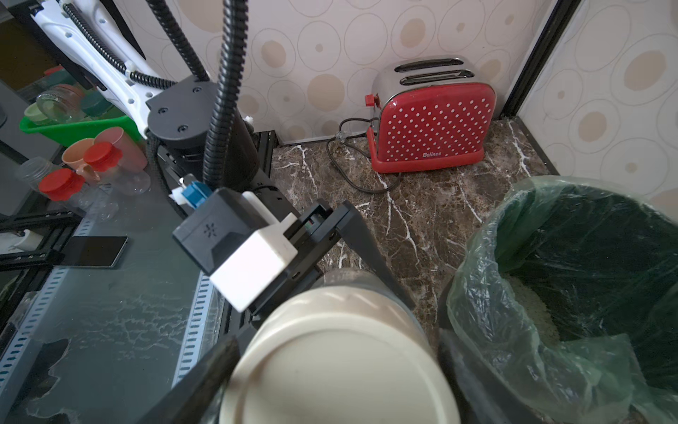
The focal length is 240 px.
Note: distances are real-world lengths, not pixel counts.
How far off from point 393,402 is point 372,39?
658mm

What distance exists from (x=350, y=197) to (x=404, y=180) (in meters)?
0.146

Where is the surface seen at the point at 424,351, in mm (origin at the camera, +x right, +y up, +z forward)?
(26, -39, 70)

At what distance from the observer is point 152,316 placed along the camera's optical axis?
1.590 ft

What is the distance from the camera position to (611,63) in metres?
0.464

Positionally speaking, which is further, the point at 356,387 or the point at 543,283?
the point at 543,283

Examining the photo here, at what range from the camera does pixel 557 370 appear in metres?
0.179

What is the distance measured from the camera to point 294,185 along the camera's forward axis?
0.629 meters

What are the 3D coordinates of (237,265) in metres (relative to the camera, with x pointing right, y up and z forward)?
(-0.044, -0.022, 0.104)

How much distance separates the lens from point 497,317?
0.214m

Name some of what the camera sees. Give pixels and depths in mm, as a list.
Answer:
- beige lid [337,367]: 74 mm
- green liner [569,275]: 342 mm

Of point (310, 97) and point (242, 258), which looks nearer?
point (242, 258)

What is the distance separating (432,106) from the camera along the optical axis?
1.587 feet

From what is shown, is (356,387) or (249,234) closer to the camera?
(356,387)

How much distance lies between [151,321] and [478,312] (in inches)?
22.97

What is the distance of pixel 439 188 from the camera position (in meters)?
0.580

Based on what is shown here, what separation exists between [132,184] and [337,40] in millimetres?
666

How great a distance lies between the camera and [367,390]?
0.074 meters
